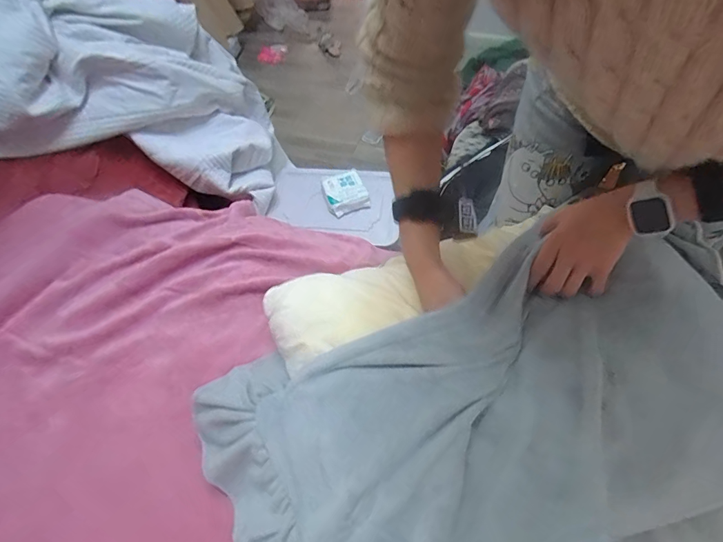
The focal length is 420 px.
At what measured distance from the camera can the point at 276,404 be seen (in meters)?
0.518

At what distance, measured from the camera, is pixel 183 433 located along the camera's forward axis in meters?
0.590

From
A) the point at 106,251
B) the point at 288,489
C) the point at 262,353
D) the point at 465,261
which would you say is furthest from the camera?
the point at 106,251

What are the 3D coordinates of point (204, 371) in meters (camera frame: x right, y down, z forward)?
(-0.228, 0.148, 0.634)

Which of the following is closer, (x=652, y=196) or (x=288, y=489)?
(x=652, y=196)

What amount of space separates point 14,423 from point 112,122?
70.6 cm

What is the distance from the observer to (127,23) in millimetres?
1059

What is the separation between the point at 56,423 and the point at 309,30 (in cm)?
206.8

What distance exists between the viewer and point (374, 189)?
3.708ft

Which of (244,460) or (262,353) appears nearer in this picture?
(244,460)

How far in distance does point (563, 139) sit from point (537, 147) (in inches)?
1.51

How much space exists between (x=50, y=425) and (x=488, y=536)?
58.5 centimetres

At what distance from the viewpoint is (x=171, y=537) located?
522mm

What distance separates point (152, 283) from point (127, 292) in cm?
4.0

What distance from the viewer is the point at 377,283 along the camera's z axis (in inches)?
21.67

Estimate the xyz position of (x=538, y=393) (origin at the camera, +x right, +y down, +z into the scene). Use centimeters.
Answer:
(18.7, 12.9, 42.7)

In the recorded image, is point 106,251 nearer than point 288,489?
No

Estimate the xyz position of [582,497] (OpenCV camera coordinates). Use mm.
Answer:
(218, 223, 395)

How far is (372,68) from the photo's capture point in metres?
0.427

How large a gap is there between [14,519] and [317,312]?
423mm

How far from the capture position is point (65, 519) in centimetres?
51.9

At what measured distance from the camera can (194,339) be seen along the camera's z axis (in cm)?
66.8

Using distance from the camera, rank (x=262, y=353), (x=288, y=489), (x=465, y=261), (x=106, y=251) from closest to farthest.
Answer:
(x=288, y=489) < (x=465, y=261) < (x=262, y=353) < (x=106, y=251)
